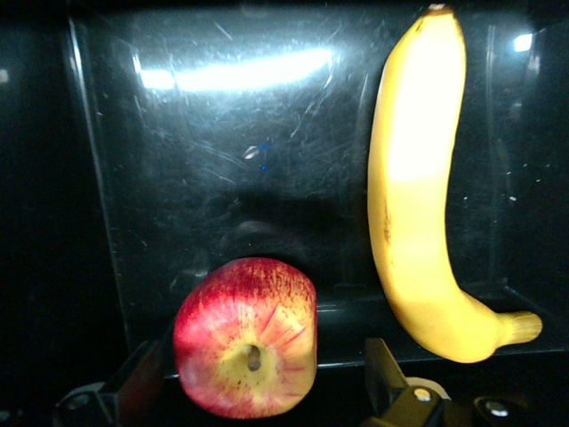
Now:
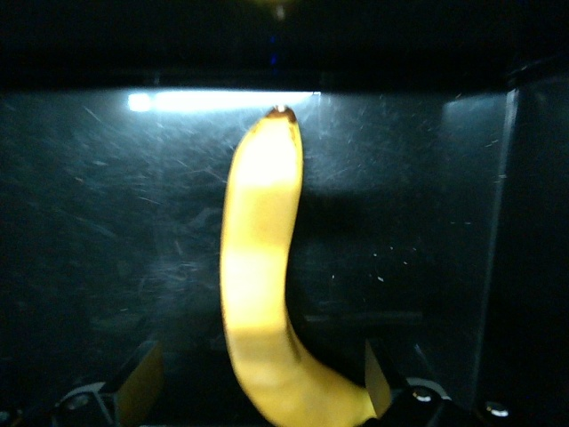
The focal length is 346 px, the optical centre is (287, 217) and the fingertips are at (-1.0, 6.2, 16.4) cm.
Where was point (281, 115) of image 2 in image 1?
[442, 12]
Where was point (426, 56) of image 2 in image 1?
out of view
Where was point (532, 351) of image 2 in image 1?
out of view
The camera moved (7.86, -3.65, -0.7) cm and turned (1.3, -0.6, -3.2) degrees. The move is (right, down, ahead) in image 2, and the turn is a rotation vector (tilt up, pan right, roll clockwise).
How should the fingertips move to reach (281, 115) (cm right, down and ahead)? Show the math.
In image 1: (442, 12)
Lens distortion: small
With the camera's turn undone = (442, 12) rotated by (-1.3, 0.6, 3.2) degrees = (455, 30)
Shift in x = 455 - 281 = 174 px
Pixels from centre = 455 - 287 = 168 px
Depth = (focal length × move right - pixels from centre × move ahead) / shift = (346 × 7.86 - 168 × (-0.7)) / 174 = (2719.56 - (-117.6)) / 174 = 2837.16 / 174 = 16.3 cm
Right of the camera = (x - centre x) × depth / focal length = (281 - 287) × 16.3 / 346 = -0.3 cm
Down from the camera = (y - centre y) × depth / focal length = (115 - 217) × 16.3 / 346 = -4.8 cm
From the fingertips = (right, down, depth) - fingertips = (-0.3, -4.8, 16.3) - (-1.0, 6.2, 16.4) = (0.7, -11.0, -0.1) cm
Between the fingers? no
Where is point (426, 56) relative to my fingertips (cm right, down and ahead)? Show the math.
In image 1: out of view, so can't triangulate
Depth by eye ≈ 16.3 cm
Right of the camera = (x - centre x) × depth / focal length = (426 - 287) × 16.3 / 346 = 6.5 cm
Down from the camera = (y - centre y) × depth / focal length = (56 - 217) × 16.3 / 346 = -7.6 cm
From the fingertips = (right, down, depth) - fingertips = (6.5, -7.6, 16.3) - (-1.0, 6.2, 16.4) = (7.5, -13.8, -0.1) cm
Between the fingers? no
